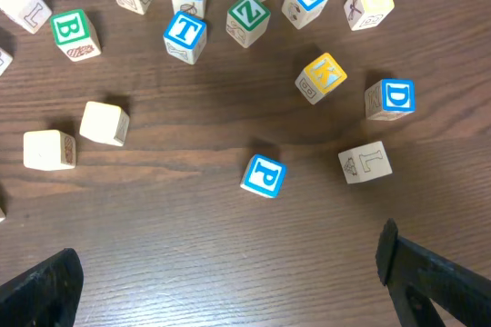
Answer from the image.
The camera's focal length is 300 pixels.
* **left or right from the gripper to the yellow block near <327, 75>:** right
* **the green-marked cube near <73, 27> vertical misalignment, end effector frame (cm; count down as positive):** -7
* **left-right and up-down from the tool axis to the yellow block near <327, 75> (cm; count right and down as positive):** [9, -3]
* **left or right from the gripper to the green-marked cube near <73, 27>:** left
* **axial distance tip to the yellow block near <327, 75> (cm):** 20
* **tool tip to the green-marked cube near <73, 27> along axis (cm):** 21
